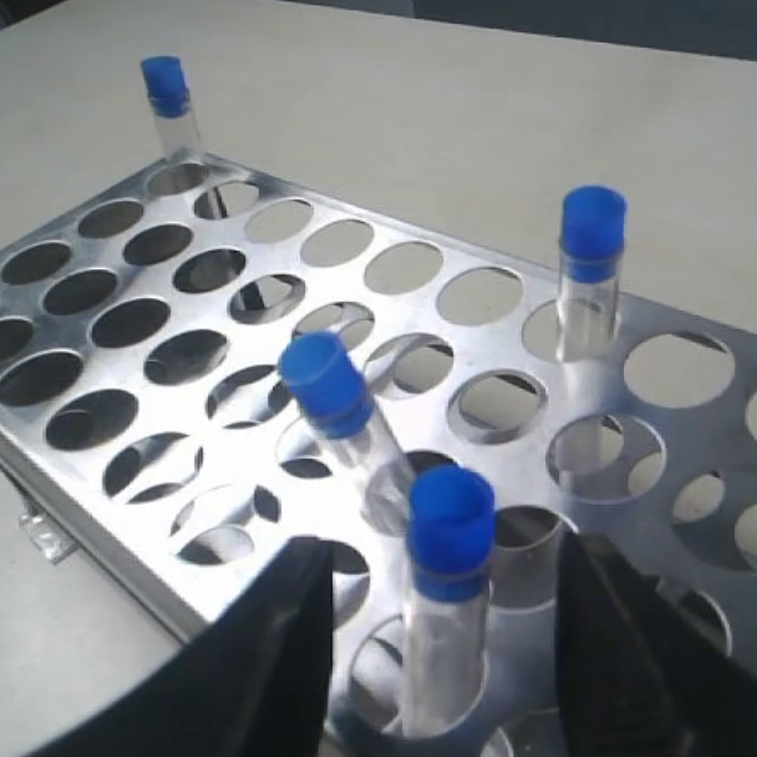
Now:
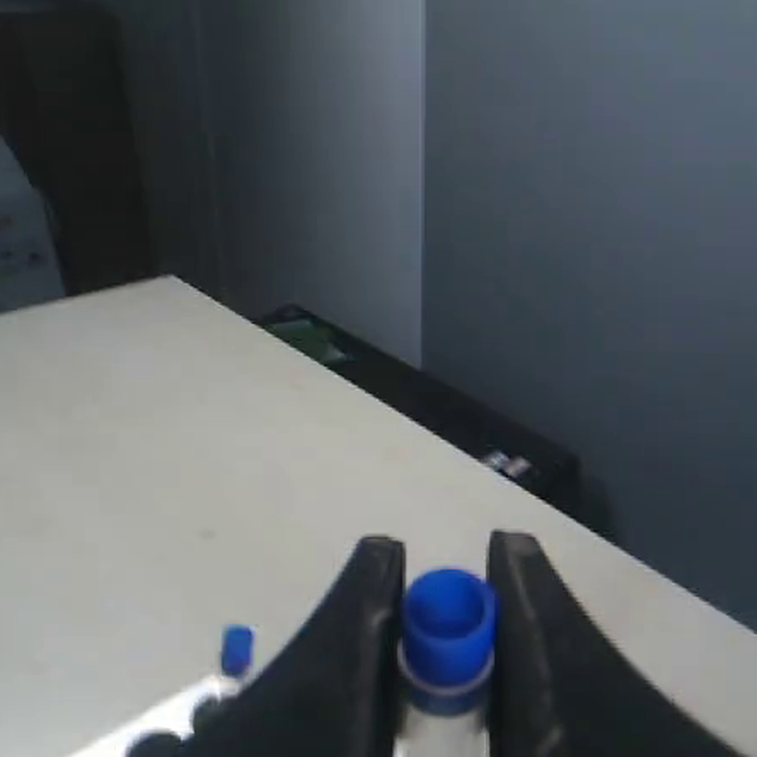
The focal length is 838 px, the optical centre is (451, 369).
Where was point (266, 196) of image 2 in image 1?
out of view
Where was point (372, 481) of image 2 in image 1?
[363, 73]
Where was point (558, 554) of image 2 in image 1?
[584, 75]
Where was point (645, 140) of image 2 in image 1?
out of view
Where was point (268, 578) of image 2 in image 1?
[267, 173]
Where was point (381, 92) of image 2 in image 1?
out of view
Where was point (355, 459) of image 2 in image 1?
[340, 61]
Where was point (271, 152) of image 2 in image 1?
out of view
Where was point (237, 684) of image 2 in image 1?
[196, 143]
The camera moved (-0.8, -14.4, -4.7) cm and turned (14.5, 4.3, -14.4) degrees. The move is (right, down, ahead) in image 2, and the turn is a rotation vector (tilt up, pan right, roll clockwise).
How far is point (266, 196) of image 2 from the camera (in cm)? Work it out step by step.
Match in image 1: out of view, so can't triangulate
Estimated depth ≈ 141.6 cm
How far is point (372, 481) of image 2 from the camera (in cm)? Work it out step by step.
Match in image 1: (363, 73)
Lens distortion: small
With the camera's turn undone = (363, 73) rotated by (-14.5, -4.3, 14.4) degrees = (353, 274)
Parallax in y = 274 − 481 = -207 px
Pixels from centre = 274 − 369 = -95 px
Depth = (focal length × move down − pixels from centre × move ahead) / parallax = (838 × (-14.4) − (-95) × (-4.7)) / (-207) = (-12067.2 − 446.5) / (-207) = -12513.7 / (-207) = 60.5 cm
